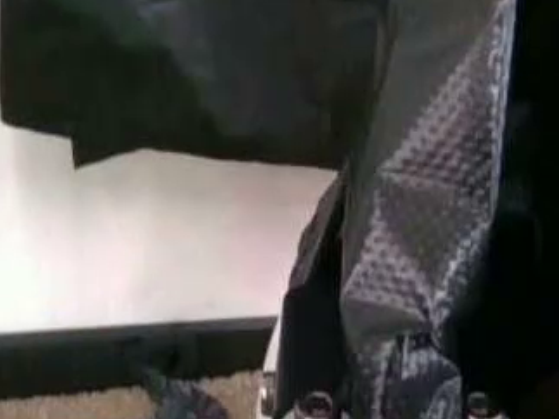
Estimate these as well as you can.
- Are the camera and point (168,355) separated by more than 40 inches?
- No
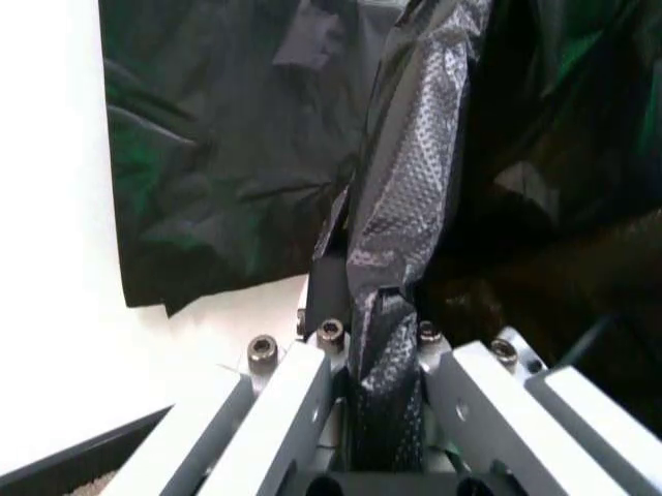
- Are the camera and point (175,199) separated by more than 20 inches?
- No
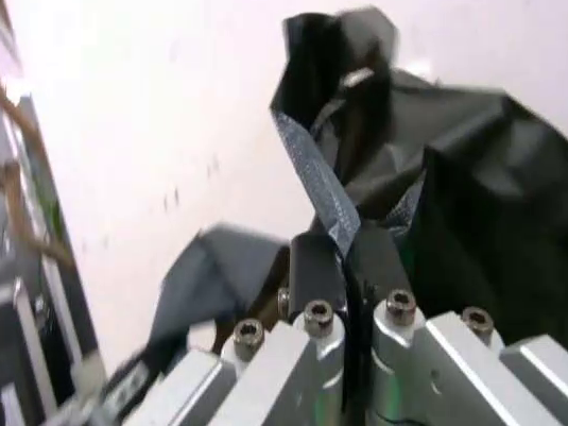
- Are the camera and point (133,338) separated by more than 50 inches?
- No
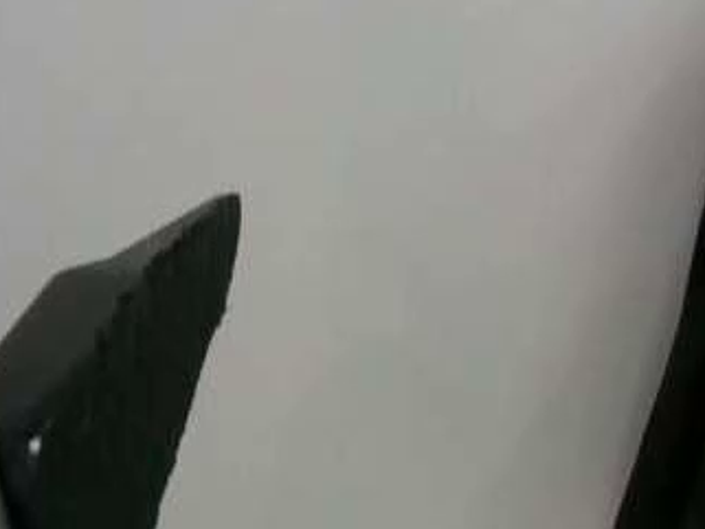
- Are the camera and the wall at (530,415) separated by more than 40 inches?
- No
